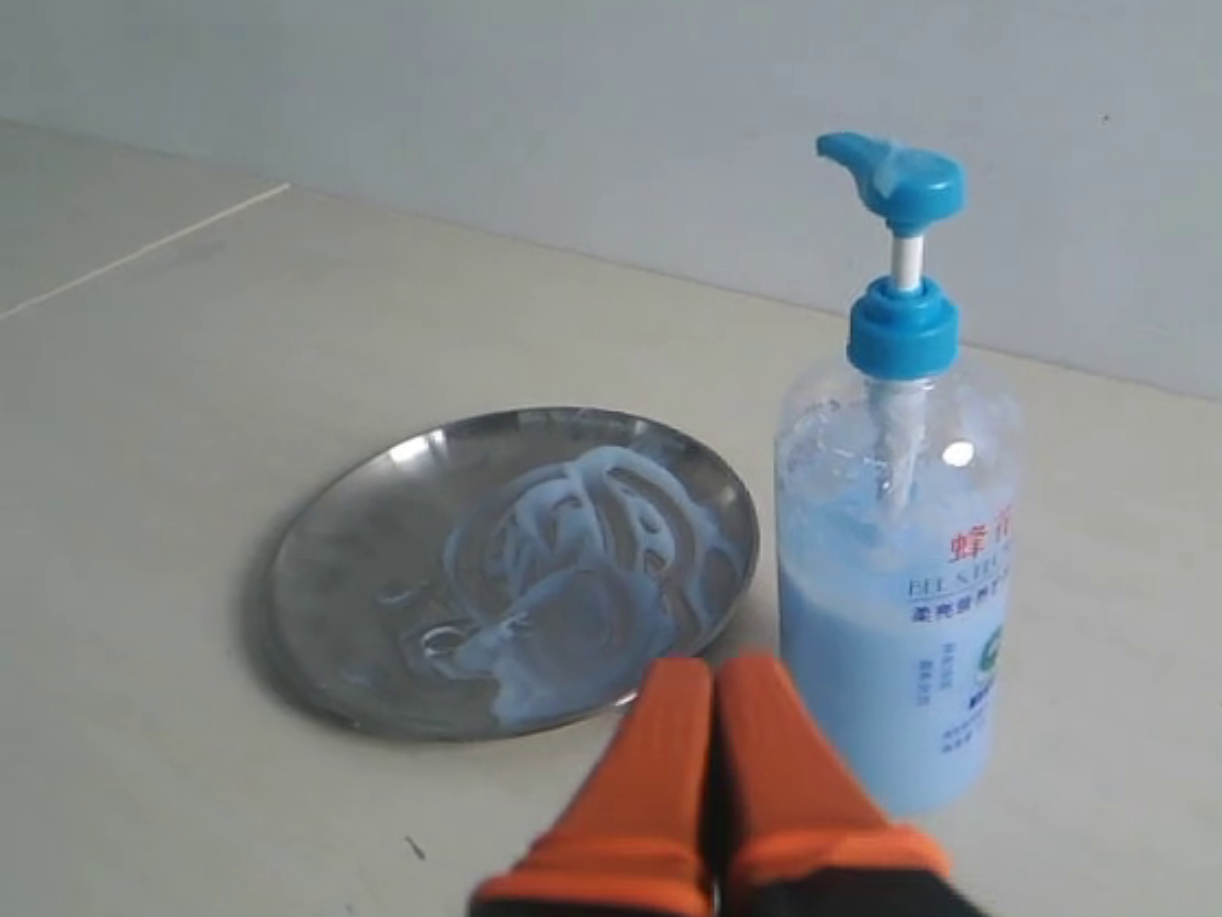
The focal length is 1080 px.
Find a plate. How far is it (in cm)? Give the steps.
Pixel: (376, 592)
Opposite edges: (263, 623), (757, 524)
Apparent size = sqrt((757 - 263)^2 + (623 - 524)^2) = 504 px
Actual size ≈ 26.2 cm
Depth = focal length * actual size / apparent size = 1080 * 26.2 / 504 = 56.1 cm
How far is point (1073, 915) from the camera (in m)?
0.412
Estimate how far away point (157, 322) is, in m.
0.858
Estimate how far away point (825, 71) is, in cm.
70.6
